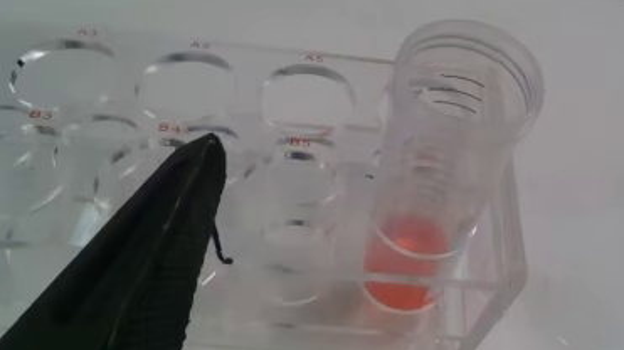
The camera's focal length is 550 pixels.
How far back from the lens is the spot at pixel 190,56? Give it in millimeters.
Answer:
183 mm.
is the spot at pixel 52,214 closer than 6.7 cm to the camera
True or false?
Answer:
False.
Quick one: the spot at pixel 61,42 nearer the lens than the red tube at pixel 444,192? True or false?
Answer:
False.
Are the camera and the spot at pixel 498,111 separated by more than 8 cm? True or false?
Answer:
True.
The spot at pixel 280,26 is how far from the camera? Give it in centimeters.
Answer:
28.8 cm.
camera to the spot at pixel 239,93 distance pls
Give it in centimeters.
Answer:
17.7 cm.
